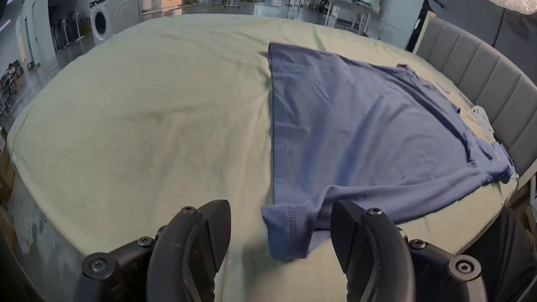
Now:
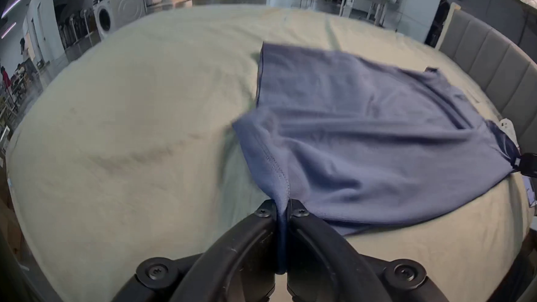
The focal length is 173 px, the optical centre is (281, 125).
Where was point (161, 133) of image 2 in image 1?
[203, 95]
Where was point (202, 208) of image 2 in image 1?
[244, 133]
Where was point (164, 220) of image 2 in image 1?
[214, 143]
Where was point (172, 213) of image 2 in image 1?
[221, 138]
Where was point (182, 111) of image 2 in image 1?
[216, 83]
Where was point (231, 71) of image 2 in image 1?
[247, 61]
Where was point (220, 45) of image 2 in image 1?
[232, 45]
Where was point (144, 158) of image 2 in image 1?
[191, 110]
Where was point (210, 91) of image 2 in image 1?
[235, 73]
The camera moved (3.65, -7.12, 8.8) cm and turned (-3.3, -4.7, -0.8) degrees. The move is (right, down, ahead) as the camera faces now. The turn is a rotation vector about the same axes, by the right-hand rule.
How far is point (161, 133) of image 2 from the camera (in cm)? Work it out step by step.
Same point in image 1: (203, 95)
Lens distortion: too large to triangulate
Estimated depth ~ 16.7 cm
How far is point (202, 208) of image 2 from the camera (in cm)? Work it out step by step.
Same point in image 1: (244, 133)
Lens distortion: too large to triangulate
Estimated depth ~ 12.3 cm
